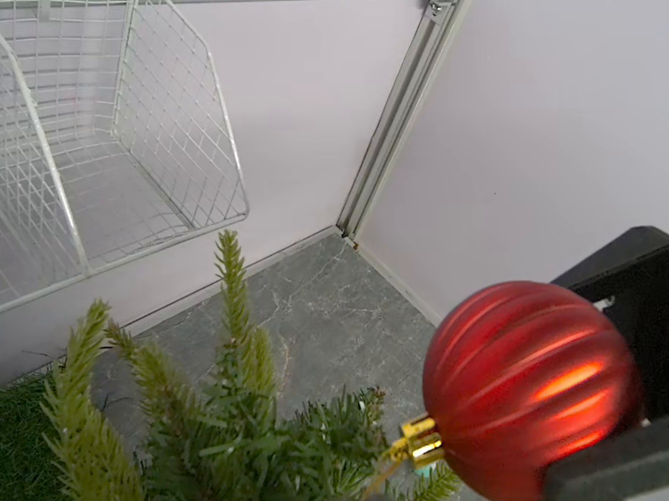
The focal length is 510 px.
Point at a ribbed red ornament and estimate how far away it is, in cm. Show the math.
Location: (529, 380)
Opposite edges: (445, 456), (602, 313)
Apparent size = √((602 − 445)² + (456 − 313)²) = 212 px
True size ≈ 5.1 cm
Distance = focal length × true size ÷ apparent size = 510 × 5.1 ÷ 212 = 12.3 cm
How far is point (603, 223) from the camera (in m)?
0.62
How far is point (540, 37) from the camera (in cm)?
61.3
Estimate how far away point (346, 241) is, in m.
0.84
